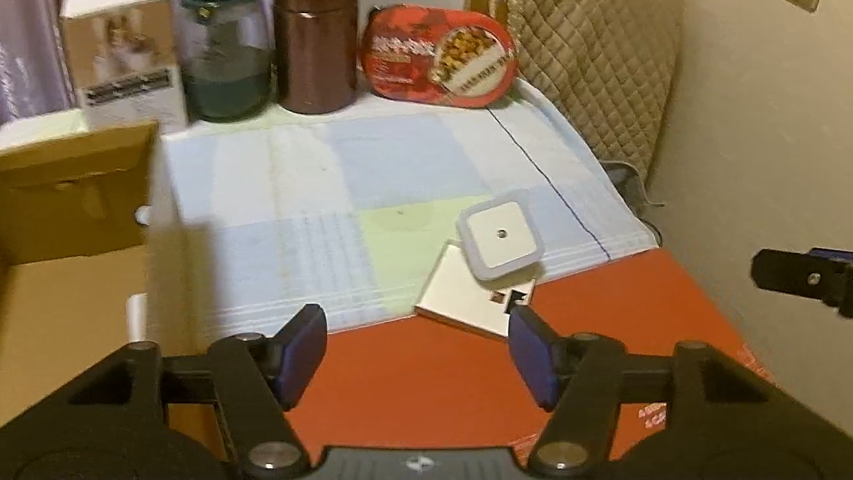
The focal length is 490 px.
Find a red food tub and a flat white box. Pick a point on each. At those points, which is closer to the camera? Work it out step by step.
Red food tub: at (439, 55), depth ~ 63.3 cm
Flat white box: at (473, 300), depth ~ 40.3 cm
Compare the depths: 40.3 < 63.3
Closer: flat white box
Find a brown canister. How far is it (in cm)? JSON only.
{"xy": [317, 32], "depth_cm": 56.6}
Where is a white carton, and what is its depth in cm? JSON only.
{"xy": [126, 58], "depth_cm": 47.4}
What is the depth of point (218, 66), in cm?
54.3
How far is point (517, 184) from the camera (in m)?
0.539
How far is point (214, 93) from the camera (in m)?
0.560
